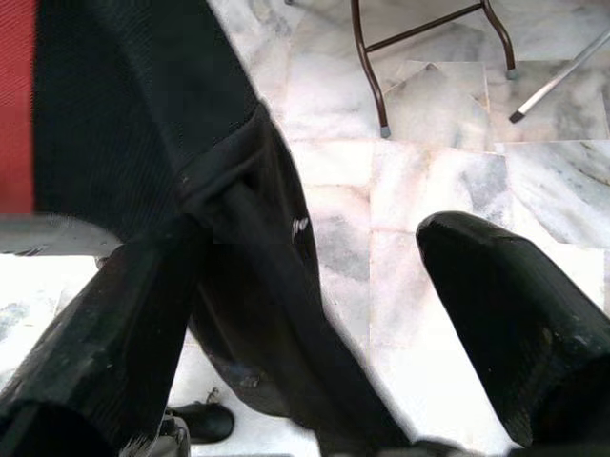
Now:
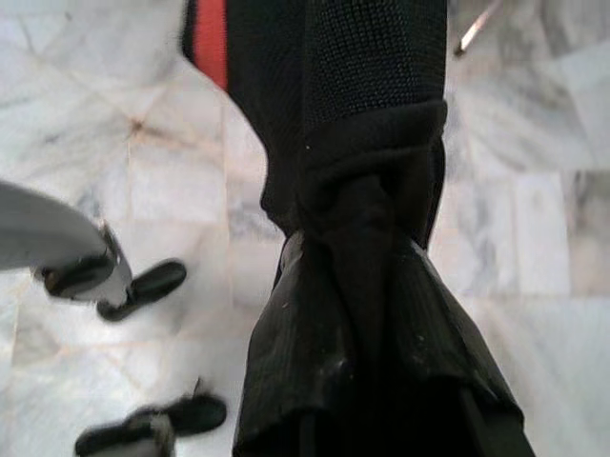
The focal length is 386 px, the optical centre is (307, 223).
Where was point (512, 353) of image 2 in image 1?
hidden
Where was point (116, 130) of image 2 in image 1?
hidden
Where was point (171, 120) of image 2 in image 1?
hidden
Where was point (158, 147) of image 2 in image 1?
hidden
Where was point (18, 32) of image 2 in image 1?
hidden
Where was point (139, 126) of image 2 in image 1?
hidden
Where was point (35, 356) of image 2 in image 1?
hidden
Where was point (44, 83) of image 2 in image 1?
hidden
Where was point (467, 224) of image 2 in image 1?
hidden
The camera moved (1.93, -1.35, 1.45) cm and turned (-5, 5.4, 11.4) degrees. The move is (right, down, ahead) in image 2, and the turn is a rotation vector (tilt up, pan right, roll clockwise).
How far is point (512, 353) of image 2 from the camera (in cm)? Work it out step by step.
Same point in image 1: hidden, so can't triangulate
Depth ≈ 79.5 cm
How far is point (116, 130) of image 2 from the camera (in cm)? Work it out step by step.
Same point in image 1: hidden, so can't triangulate
Depth ≈ 94.0 cm
